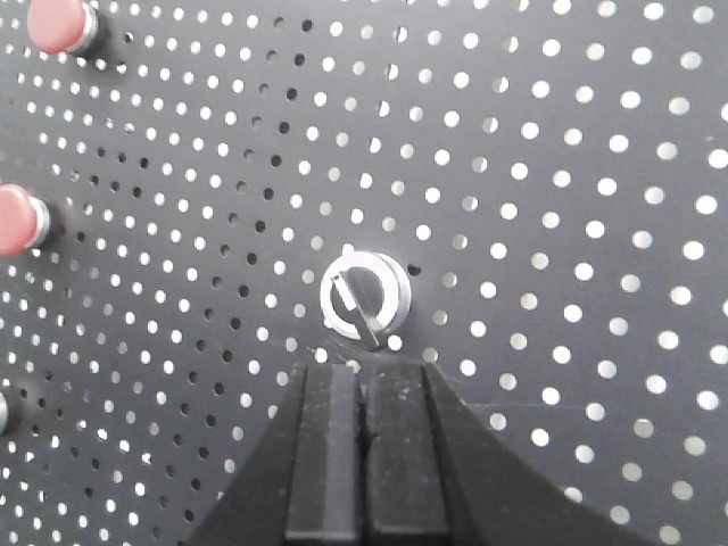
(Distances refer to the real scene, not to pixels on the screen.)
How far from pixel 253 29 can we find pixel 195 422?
0.647ft

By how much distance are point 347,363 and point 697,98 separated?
0.537 ft

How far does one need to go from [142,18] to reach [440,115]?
0.182 m

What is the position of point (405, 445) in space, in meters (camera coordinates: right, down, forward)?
(0.007, 0.029, 0.087)

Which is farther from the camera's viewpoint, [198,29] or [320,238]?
[198,29]

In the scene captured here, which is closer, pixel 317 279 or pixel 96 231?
pixel 317 279

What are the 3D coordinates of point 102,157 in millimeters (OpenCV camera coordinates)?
(-141, -54, 311)

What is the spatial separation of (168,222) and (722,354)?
24.8 centimetres

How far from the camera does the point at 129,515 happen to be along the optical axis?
296 millimetres

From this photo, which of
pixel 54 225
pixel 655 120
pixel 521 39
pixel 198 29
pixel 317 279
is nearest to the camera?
pixel 655 120

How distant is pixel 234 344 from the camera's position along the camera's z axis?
10.67 inches

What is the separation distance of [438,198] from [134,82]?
0.184 meters

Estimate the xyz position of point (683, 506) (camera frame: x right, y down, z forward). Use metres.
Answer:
(0.111, 0.087, 0.197)

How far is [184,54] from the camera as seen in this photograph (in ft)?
0.975

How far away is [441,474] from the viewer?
0.081 m

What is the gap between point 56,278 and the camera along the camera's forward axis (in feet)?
1.068

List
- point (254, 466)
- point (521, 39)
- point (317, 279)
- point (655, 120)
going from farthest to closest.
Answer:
point (317, 279)
point (521, 39)
point (655, 120)
point (254, 466)

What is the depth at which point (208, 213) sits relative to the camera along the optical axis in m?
0.283

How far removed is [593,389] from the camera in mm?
210

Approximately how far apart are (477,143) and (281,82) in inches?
4.03

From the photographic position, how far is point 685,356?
0.656ft

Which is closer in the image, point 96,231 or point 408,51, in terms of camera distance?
point 408,51

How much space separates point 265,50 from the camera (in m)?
0.279
